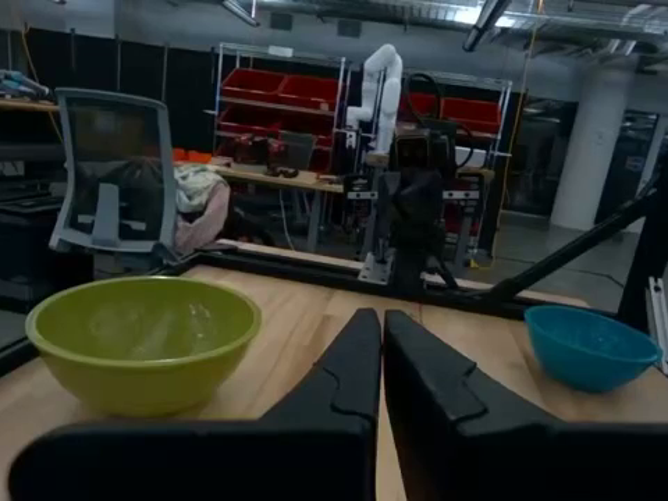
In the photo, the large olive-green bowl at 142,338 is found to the left of the gripper.
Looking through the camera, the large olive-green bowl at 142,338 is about 17.7 in away.
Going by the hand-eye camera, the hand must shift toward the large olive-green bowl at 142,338 down.
